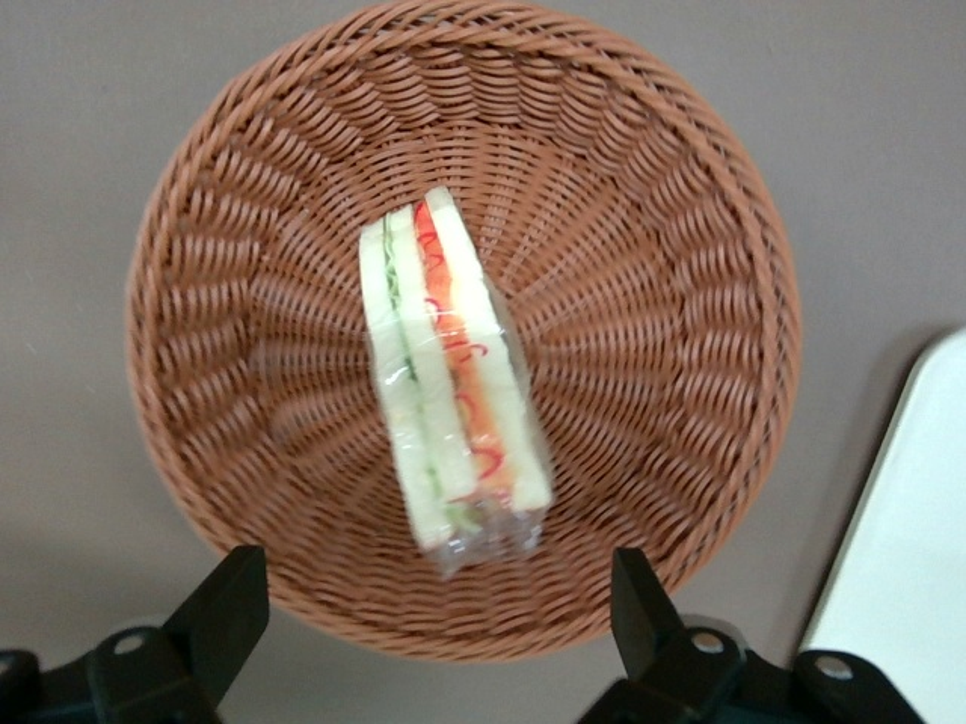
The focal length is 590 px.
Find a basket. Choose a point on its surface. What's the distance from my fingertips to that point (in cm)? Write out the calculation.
Where the fingertips would meet: pixel (443, 557), depth ≈ 16.3 cm
Basket: pixel (648, 287), depth ≈ 28.4 cm
Ahead = object depth - fingertip depth = 28.4 - 16.3 = 12.1 cm
Right of the fingertips ≈ 9.0 cm
Down from the fingertips ≈ -9.3 cm
Straight-line distance = sqrt(ahead^2 + right^2 + down^2) = sqrt(12.1^2 + 9.0^2 + (-9.3)^2) = 17.7 cm
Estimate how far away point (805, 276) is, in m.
0.298
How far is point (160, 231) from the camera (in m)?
0.240
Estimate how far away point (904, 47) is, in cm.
27.6
